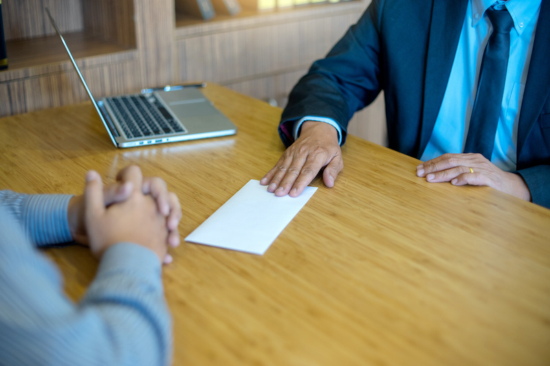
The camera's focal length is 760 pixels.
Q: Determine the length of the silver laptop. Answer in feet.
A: Somewhere around 1.0 ft.
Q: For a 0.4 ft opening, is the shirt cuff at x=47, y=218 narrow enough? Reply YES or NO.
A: YES
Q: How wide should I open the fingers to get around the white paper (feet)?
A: 0.3 ft or so.
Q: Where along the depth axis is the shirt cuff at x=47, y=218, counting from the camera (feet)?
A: Around 3.7 ft.
